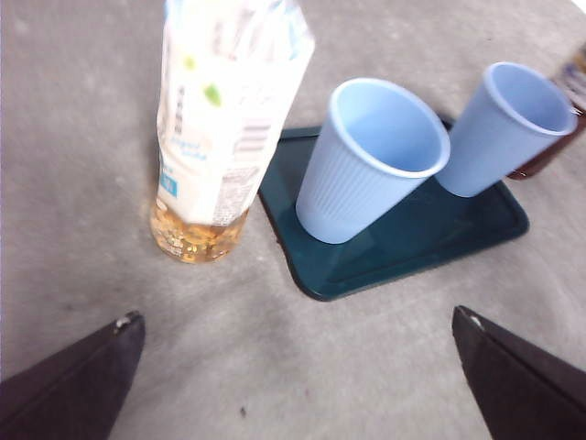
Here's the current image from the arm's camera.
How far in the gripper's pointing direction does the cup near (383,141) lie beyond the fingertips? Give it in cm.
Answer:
Close to 21.3 cm.
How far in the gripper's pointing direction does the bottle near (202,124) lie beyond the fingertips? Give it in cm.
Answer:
Close to 9.1 cm.
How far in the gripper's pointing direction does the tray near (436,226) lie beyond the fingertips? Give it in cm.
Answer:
Close to 26.7 cm.
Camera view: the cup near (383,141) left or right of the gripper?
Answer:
right
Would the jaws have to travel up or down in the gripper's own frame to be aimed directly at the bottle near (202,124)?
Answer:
Go up.
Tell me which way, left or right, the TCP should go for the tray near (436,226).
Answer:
I'd say right.
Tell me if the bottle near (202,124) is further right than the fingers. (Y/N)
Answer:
N.
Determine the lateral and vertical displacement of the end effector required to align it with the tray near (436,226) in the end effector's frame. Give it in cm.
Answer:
It's 12.9 cm right and 7.4 cm down.
